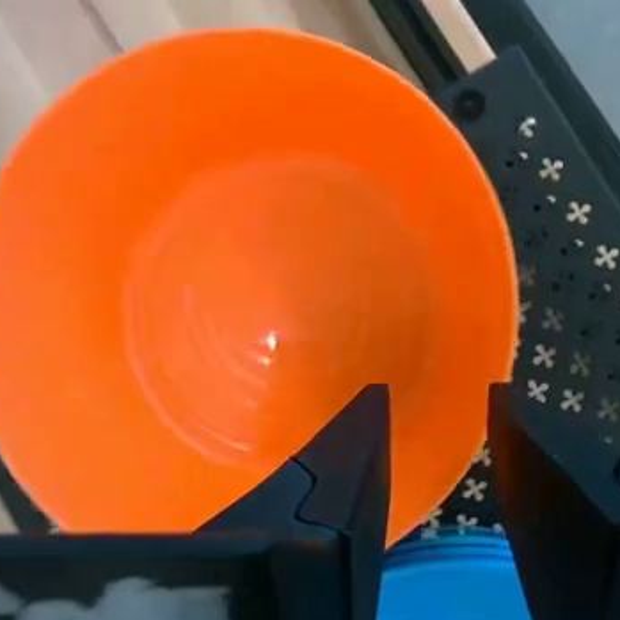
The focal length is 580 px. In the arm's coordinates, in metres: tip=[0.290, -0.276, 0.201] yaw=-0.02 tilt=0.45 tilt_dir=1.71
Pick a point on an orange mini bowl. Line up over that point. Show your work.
Orange mini bowl: at (244, 254)
Going straight down, the gripper lands at: (450, 408)
Offset right in the image ≈ -0.057 m
Offset up in the image ≈ 0.040 m
Image right, in the arm's axes = (cos(yaw), sin(yaw)) = (cos(-0.02), sin(-0.02)) = (1.000, -0.020)
Image up, in the arm's axes = (-sin(yaw), cos(yaw)) = (0.020, 1.000)
Move = offset right * image right + offset up * image up = -0.057 * (1.000, -0.020) + 0.040 * (0.020, 1.000) = (-0.056, 0.041) m
Target = tip + move = (0.290, -0.276) + (-0.056, 0.041) = (0.234, -0.235) m
Distance to move = sqrt((-0.056)^2 + 0.041^2) = 0.069 m
Already lined up (within 0.02 m)? 0.069 >= 0.02, so no
